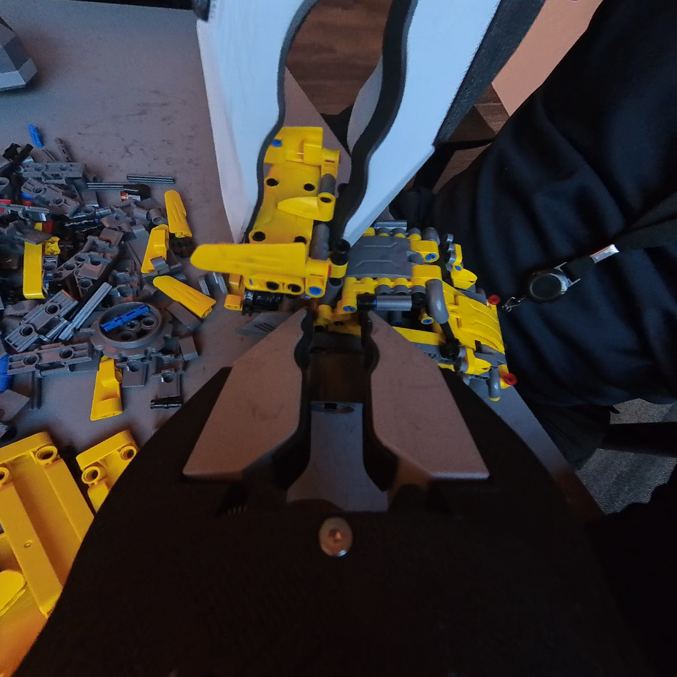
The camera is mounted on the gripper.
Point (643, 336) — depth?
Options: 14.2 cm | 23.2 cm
23.2 cm
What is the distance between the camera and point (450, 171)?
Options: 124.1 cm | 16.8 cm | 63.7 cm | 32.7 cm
124.1 cm
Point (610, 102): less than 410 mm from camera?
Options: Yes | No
Yes
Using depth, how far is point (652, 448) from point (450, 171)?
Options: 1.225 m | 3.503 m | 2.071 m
1.225 m
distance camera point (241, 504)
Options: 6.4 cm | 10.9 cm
6.4 cm
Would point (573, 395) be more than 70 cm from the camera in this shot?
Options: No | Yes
No
